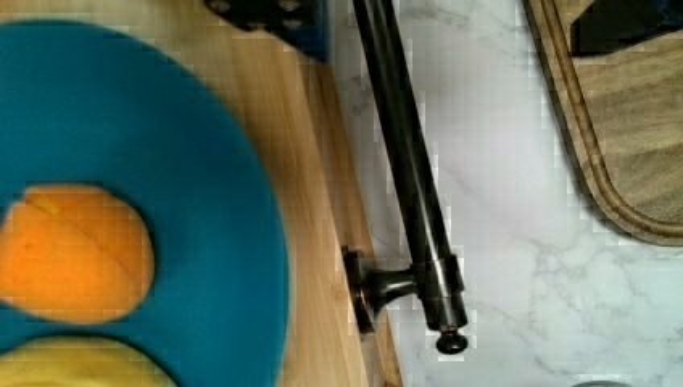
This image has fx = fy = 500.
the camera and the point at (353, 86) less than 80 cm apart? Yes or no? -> yes
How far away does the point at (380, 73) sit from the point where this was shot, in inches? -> 10 in
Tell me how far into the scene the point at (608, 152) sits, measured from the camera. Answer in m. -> 0.32 m
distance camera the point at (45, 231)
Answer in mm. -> 183 mm
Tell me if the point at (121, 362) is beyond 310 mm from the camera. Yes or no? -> no
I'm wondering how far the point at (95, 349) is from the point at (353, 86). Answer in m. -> 0.23 m
